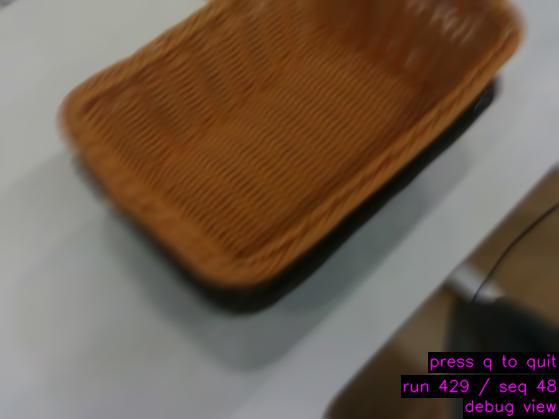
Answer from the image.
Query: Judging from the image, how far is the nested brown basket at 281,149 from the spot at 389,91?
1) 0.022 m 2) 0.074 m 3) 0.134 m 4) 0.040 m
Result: 3) 0.134 m
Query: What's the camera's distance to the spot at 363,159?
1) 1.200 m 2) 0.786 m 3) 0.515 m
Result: 3) 0.515 m
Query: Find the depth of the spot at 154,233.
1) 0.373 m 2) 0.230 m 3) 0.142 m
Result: 1) 0.373 m
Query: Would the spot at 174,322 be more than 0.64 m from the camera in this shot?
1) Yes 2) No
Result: 2) No
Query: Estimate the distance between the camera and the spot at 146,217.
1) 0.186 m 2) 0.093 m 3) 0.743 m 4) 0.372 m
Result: 4) 0.372 m
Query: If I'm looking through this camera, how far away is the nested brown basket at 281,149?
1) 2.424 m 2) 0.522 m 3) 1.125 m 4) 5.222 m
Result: 2) 0.522 m
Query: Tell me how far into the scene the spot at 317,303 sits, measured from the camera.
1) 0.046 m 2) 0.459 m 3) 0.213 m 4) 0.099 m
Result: 2) 0.459 m
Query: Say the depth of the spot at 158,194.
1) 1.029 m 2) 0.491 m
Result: 2) 0.491 m
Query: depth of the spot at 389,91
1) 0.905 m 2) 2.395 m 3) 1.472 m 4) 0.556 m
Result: 4) 0.556 m
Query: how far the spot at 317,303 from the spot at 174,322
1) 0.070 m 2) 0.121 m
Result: 2) 0.121 m
